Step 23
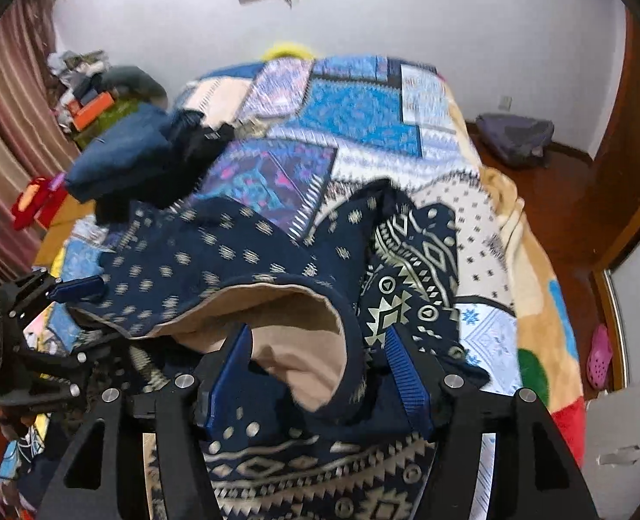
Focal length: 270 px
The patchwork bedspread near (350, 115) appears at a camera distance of 49.6 cm.
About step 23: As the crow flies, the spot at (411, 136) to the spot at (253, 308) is 44.8 cm.
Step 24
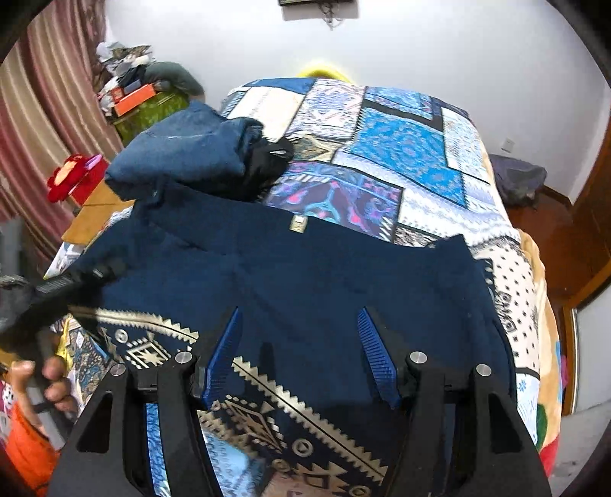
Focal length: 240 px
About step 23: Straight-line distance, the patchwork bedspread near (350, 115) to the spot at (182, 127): 33.1 cm.
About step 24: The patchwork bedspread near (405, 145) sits 45.3 cm from the camera.
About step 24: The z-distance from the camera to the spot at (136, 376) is 6.2 cm.
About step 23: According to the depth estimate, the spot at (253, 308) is 15.7 cm from the camera.
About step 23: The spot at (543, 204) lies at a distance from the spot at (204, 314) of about 143.3 cm.
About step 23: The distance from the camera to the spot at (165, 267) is 20.0 cm.
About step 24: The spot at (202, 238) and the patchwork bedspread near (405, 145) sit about 46.2 cm from each other.
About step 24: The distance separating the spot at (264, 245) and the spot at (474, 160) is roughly 54.2 cm.
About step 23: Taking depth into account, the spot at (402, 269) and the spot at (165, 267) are 18.7 cm apart.
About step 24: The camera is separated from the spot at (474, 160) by 42.3 cm.
